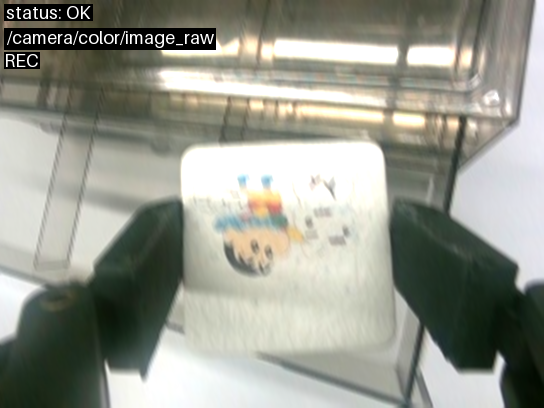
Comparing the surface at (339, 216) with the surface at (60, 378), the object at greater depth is the surface at (339, 216).
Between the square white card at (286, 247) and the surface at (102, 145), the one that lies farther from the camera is the surface at (102, 145).
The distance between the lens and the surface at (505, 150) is 7.2 inches.
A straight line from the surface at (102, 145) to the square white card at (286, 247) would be 8.1 inches long.
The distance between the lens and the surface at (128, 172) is 9.4 inches.
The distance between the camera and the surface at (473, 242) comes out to 2.8 inches.
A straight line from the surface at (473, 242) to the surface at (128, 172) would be 8.5 inches long.
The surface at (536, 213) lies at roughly 6.9 inches from the camera.
